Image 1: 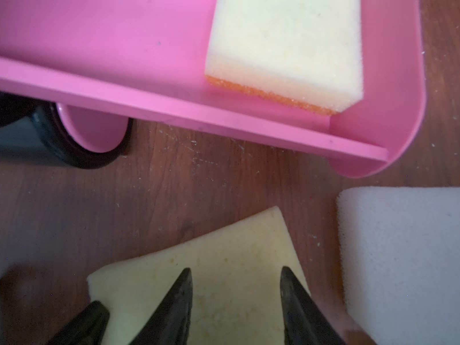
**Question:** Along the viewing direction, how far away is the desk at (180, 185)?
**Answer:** 5.3 inches, roughly.

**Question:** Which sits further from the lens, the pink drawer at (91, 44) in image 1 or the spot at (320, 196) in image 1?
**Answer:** That would be the spot at (320, 196) in image 1.

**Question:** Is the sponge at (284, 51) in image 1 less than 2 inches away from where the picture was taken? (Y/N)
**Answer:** N

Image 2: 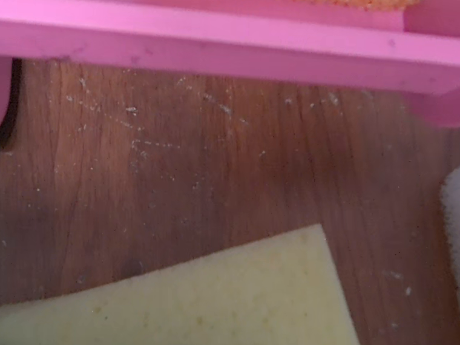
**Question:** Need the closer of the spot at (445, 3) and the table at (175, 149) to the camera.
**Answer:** That would be the spot at (445, 3).

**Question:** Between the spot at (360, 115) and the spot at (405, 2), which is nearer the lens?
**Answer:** Pretty sure it's the spot at (405, 2).

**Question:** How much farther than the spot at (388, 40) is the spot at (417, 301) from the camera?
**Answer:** 2.1 inches.

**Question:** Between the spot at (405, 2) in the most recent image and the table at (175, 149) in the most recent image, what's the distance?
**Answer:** Around 3.0 inches, point to point.

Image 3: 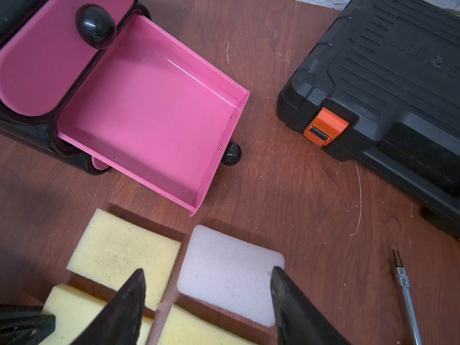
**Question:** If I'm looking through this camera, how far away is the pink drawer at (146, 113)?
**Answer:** Close to 9.1 inches.

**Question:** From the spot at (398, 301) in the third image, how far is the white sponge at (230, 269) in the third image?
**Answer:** 8.6 inches

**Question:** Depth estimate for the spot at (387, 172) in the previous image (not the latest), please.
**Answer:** The camera is 5.3 inches from the spot at (387, 172) in the previous image (not the latest).

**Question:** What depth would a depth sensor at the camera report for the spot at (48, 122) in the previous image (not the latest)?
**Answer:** Around 5.8 inches.

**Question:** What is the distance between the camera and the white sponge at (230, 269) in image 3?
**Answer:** The camera is 8.8 inches from the white sponge at (230, 269) in image 3.

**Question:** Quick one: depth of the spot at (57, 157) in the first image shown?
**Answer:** It's 3.8 inches away.

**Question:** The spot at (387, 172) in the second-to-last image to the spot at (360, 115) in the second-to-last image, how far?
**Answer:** ~0.7 inches

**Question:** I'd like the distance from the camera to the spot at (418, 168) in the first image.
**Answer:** That's 4.9 inches.

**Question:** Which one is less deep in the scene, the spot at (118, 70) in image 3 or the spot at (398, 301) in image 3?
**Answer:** The spot at (118, 70) in image 3, it seems.

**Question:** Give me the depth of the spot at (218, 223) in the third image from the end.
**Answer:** Estimated at 5.1 inches.

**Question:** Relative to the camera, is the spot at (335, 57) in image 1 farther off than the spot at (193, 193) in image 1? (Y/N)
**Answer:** N

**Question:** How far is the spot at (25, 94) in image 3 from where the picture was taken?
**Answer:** It's 5.1 inches away.

